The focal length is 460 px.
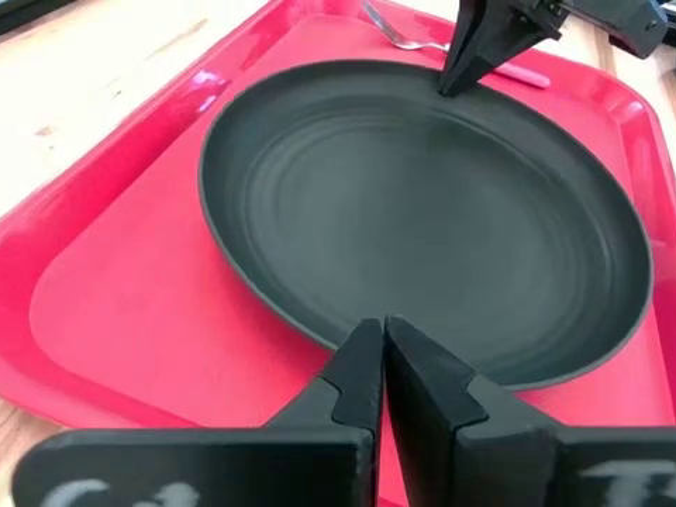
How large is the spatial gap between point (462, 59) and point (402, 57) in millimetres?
126

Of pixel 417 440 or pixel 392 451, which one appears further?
pixel 392 451

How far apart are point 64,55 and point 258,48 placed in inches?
5.66

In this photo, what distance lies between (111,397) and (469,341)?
0.529 ft

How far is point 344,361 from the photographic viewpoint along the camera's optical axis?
80mm

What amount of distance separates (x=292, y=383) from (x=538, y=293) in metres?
0.14

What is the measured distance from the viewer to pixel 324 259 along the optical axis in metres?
0.24

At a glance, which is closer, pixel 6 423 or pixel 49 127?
pixel 6 423

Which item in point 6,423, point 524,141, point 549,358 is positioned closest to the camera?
point 6,423

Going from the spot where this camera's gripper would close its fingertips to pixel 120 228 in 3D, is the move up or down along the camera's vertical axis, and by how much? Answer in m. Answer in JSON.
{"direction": "up", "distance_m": 0.033}

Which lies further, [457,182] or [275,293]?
[457,182]

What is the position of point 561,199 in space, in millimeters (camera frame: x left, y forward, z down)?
(-147, 300, -36)

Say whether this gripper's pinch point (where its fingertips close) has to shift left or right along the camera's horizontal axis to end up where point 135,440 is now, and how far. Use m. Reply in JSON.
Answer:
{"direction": "left", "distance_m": 0.026}

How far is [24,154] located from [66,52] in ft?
0.38

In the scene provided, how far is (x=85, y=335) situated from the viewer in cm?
20.0

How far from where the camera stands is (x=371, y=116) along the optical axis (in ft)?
1.06

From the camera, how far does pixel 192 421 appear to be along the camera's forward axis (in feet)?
0.61

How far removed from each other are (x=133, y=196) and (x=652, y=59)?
595 mm

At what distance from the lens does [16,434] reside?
17.1 cm

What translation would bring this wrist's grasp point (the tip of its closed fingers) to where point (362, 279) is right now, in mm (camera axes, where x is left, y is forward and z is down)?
(-2, 129, -7)

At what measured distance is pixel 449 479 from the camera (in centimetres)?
6.1

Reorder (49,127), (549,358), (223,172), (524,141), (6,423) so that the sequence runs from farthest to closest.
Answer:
(524,141) → (49,127) → (223,172) → (549,358) → (6,423)

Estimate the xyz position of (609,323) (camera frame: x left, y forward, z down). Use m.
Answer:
(-0.137, 0.227, 0.035)

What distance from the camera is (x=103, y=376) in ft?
0.62

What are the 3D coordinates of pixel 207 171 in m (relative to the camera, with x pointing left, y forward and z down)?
(0.067, 0.236, -0.043)

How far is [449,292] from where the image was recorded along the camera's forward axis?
242 millimetres

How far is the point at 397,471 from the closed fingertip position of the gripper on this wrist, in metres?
0.10
